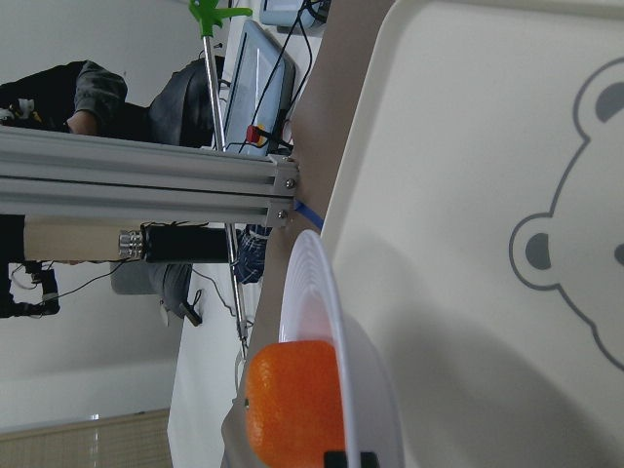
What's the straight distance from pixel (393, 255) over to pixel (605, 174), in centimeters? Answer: approx 14.3 centimeters
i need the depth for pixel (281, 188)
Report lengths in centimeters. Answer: About 43.3 centimeters.
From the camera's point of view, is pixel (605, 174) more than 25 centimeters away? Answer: No
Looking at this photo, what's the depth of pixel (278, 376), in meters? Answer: It's roughly 0.220 meters from the lens.
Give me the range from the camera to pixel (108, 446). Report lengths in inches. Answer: It's 78.0 inches away.
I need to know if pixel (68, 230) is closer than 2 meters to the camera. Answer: Yes
